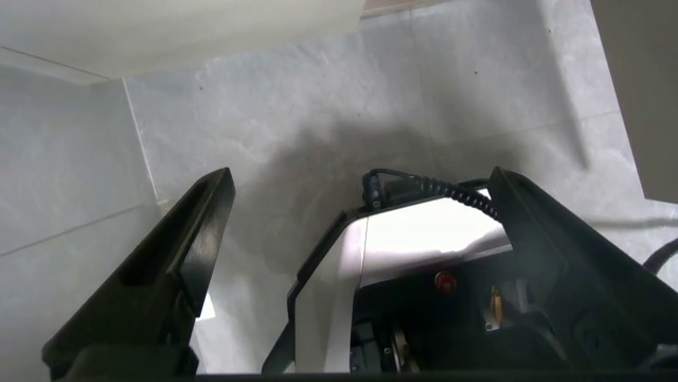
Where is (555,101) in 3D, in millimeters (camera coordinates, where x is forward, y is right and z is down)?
(686, 439, -190)

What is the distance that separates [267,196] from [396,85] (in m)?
0.336

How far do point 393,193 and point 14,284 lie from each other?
465 millimetres

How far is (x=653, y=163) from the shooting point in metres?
0.556

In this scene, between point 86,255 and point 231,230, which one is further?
point 231,230

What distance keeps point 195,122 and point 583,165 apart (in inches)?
31.55

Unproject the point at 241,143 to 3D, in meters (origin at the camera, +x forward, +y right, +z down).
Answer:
(0.669, -0.189, -0.101)

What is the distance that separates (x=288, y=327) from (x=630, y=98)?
65.4 centimetres

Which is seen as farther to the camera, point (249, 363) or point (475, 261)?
point (249, 363)

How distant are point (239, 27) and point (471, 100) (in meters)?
0.464

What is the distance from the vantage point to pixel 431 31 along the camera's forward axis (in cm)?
64.5

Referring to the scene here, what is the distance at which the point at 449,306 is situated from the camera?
19.68 inches

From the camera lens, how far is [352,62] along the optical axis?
652 mm

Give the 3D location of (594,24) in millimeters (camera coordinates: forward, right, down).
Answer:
(656, 498, -330)

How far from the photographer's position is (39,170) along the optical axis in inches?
16.81

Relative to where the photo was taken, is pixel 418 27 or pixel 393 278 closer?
pixel 393 278

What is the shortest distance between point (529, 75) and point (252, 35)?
0.536 metres

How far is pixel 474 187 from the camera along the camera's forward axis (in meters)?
0.464

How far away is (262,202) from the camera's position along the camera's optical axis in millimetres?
698

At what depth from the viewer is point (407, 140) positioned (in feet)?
2.250

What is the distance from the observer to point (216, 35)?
42.6 cm
